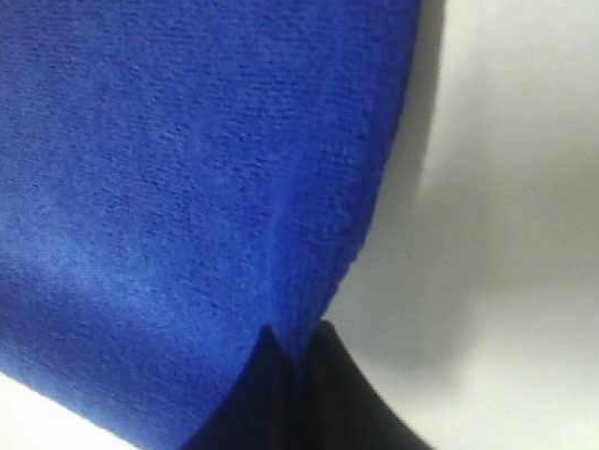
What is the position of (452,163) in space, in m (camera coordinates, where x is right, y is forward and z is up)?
(0.030, 0.109, 0.012)

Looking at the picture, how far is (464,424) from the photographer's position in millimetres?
139

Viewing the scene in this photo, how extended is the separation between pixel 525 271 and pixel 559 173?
0.02 meters

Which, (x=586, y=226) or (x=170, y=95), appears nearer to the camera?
(x=586, y=226)

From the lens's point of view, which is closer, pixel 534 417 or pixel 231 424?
pixel 231 424

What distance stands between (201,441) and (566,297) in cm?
7.6

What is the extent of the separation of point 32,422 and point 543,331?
0.778ft

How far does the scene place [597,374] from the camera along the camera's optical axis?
0.379 ft

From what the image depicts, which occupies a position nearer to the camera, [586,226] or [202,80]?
[586,226]

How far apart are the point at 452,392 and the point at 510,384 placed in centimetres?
1.5

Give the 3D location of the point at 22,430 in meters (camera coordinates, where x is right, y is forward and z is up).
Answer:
(-0.134, 0.271, -0.099)

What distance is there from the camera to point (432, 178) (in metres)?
0.11

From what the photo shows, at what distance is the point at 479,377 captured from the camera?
0.427ft

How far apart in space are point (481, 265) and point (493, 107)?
0.03 metres

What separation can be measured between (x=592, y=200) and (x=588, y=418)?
5.0cm

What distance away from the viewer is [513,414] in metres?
0.13

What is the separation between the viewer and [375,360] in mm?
143

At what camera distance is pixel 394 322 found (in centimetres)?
13.4

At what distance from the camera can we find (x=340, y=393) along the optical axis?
0.289 ft

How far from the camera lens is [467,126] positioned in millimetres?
105

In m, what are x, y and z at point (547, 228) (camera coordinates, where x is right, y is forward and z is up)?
(0.047, 0.107, -0.001)
